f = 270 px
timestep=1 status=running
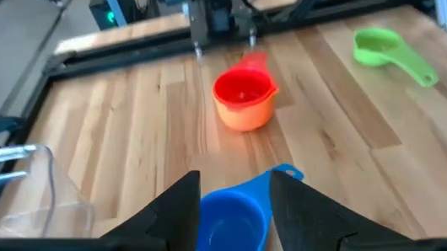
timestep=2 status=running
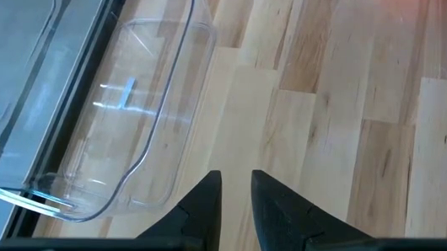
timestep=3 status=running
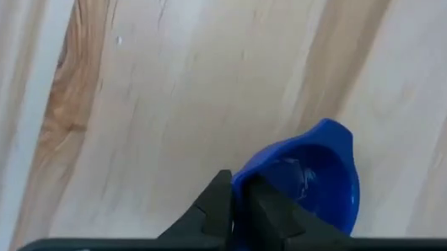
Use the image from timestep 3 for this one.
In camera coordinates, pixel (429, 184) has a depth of 14.6 centimetres.
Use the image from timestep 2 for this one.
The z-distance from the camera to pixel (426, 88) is 25.7 centimetres.
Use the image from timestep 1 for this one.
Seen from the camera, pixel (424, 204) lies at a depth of 28.4 centimetres.
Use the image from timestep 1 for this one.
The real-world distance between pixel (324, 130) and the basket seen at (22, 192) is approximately 42.9 centimetres.
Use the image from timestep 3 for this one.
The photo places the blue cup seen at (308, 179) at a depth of 11.5 centimetres.
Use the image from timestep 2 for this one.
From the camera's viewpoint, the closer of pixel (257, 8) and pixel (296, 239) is pixel (296, 239).
